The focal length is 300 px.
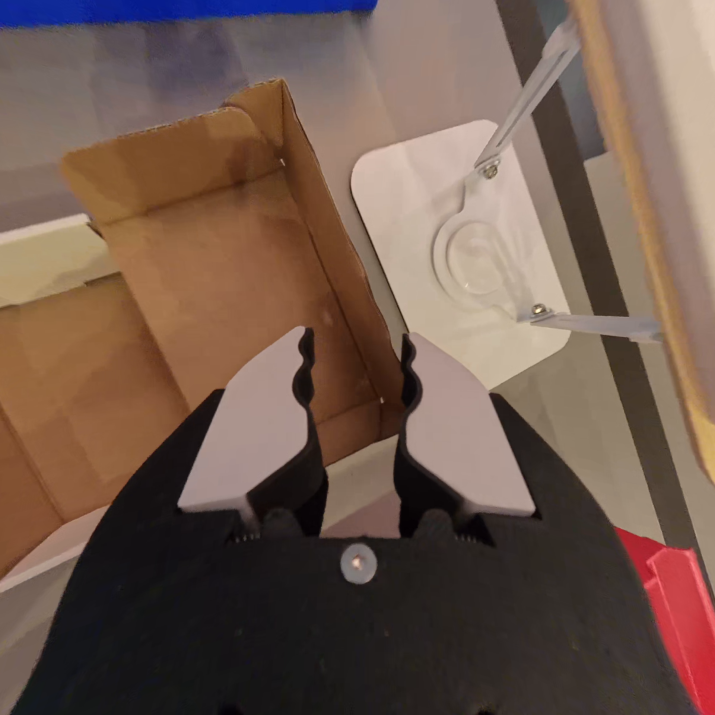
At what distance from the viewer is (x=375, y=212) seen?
0.247m

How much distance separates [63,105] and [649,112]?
0.312 m

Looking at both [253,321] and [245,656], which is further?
[253,321]

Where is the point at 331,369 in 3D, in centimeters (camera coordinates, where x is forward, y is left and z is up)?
(18.7, 1.6, -0.8)

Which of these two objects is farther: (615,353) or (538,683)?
(615,353)

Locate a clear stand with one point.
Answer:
(464,247)

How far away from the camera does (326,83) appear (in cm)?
23.9

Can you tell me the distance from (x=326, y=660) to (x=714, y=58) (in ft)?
0.592

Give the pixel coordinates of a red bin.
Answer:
(681, 603)

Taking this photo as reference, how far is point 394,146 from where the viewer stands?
0.825 feet

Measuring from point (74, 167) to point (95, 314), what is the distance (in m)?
0.104

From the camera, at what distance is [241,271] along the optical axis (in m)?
0.174

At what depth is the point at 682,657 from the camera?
233 mm

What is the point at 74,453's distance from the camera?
19.6 cm

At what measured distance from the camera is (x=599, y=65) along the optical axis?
0.110 metres

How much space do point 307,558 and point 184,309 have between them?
15.6 cm

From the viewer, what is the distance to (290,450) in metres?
0.073

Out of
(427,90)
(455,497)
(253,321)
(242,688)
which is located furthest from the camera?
(427,90)

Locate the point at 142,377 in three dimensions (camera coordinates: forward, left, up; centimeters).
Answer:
(20.6, 14.8, -1.4)

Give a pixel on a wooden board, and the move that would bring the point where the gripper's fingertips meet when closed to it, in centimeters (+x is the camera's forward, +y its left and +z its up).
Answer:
[634,201], offset (-2.7, -10.7, 5.0)
